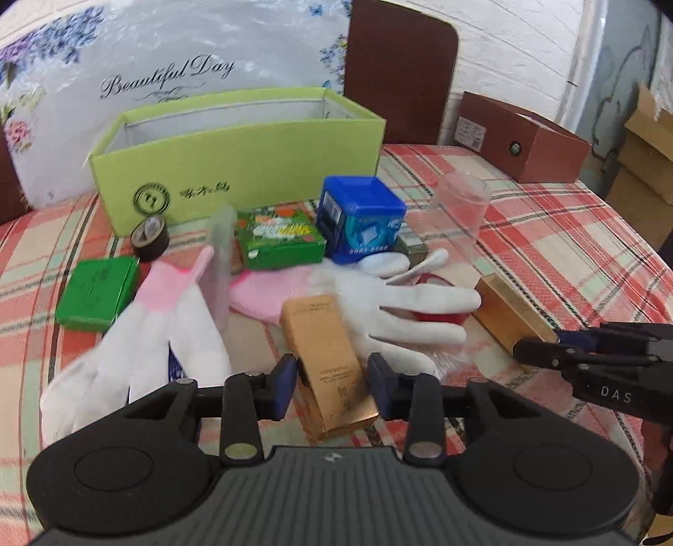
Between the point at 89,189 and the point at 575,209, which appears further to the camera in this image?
the point at 575,209

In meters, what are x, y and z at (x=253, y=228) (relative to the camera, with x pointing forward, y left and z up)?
(0.236, 0.062, 0.044)

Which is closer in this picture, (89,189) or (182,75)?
(182,75)

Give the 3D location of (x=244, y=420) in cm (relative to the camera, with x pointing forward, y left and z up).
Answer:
(7.3, 2.3, -3.5)

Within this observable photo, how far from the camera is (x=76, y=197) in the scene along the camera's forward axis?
0.306 meters

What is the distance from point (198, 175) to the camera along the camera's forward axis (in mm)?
246

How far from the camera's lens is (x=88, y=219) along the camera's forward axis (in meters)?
0.267

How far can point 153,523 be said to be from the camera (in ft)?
0.114

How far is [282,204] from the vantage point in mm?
308

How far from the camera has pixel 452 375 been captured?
0.197 meters

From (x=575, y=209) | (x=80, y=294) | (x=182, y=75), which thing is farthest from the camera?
(x=575, y=209)

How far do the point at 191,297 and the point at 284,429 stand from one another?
9.2cm

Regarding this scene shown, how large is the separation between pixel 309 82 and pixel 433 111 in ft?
0.785

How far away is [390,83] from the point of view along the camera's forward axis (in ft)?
1.334

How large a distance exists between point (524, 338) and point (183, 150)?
1.005 feet

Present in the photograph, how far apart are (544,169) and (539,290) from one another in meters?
0.326

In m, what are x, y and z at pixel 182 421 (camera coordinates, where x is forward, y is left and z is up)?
(0.070, 0.039, -0.036)

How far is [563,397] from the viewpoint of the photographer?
0.606 feet

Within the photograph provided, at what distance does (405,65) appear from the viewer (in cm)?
39.1

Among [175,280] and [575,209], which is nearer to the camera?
[175,280]

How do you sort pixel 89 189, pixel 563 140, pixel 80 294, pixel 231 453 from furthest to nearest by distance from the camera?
1. pixel 563 140
2. pixel 89 189
3. pixel 80 294
4. pixel 231 453

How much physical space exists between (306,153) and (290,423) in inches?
9.00

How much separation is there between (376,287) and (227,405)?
0.139 metres
